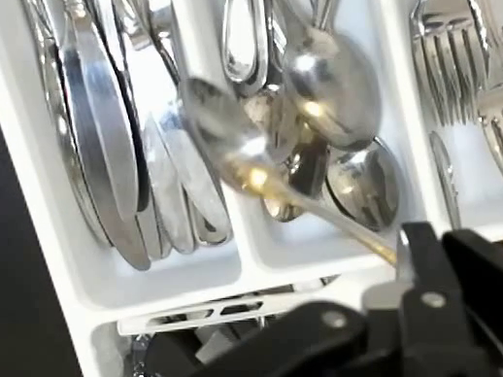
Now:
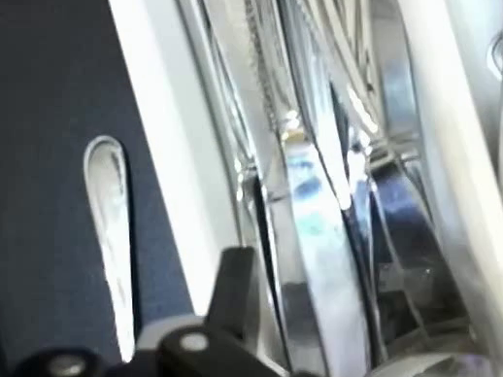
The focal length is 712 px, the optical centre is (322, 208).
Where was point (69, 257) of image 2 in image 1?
out of view
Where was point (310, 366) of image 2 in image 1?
[96, 179]
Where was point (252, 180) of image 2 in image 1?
[52, 47]
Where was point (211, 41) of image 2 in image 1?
out of view
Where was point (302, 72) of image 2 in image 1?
out of view
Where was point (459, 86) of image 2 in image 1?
out of view
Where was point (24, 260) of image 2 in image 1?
out of view
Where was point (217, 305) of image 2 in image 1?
on the gripper
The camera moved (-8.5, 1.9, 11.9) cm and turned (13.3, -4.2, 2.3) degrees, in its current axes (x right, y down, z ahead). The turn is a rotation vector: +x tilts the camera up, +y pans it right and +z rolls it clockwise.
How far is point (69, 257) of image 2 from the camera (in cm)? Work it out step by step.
Same point in image 1: out of view, so can't triangulate
Depth by eye: about 28.1 cm
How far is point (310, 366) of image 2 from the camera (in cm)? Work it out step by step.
Same point in image 1: (96, 179)
Lens distortion: small
With the camera's turn undone = (96, 179) rotated by (-13.3, 4.2, -2.3) degrees = (151, 353)
Shift in x = 151 - 310 = -159 px
Pixels from centre = 151 - 322 = -171 px
Depth = (focal length * move right - pixels from centre * move ahead) / shift = (712 * (-8.5) - (-171) * 11.9) / (-159) = (-6052 - (-2034.9)) / (-159) = -4017.1 / (-159) = 25.3 cm
